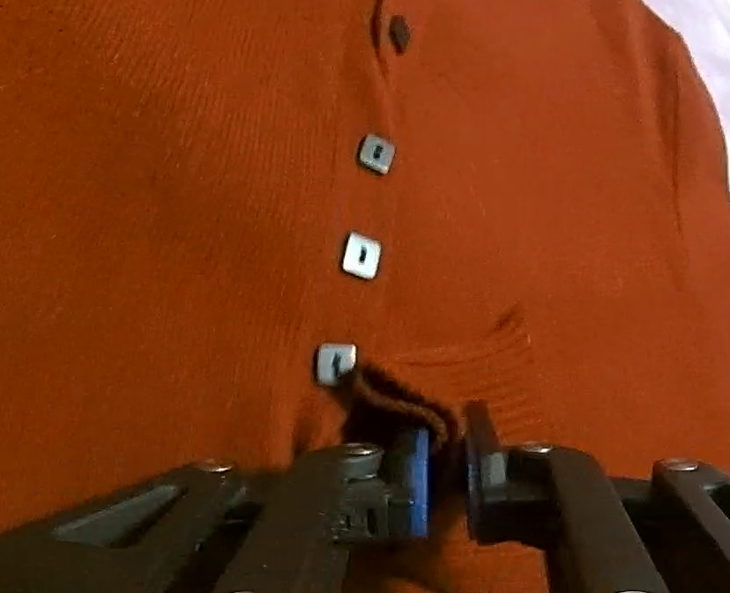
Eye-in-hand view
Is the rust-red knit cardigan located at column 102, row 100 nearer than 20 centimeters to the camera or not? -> yes
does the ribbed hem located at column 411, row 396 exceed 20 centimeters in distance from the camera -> no
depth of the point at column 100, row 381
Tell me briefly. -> The point at column 100, row 381 sits about 11.1 centimeters away.
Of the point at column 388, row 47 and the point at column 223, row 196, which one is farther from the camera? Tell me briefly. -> The point at column 388, row 47 is more distant.
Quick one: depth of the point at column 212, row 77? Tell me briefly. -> Roughly 13.9 centimeters from the viewpoint.
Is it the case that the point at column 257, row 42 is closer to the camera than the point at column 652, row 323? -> yes
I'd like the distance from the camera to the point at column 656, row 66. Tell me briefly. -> The depth is 30.5 centimeters.
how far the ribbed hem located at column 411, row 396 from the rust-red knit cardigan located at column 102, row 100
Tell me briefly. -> Estimated: 9.0 centimeters.
